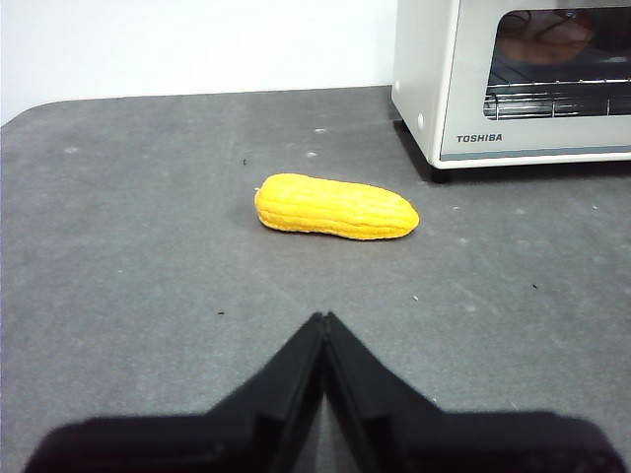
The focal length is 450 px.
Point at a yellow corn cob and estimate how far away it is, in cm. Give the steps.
Pixel: (292, 202)
Endpoints: (254, 198), (418, 217)
Apparent size = √((418 − 254)² + (217 − 198)²) = 165 px
Real size ≈ 13.4 cm
Distance from the camera = focal length × real size ÷ apparent size = 450 × 13.4 ÷ 165 = 36.5 cm
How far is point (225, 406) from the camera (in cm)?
8.2
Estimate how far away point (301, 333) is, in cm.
11.3
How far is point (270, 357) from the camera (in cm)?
26.8
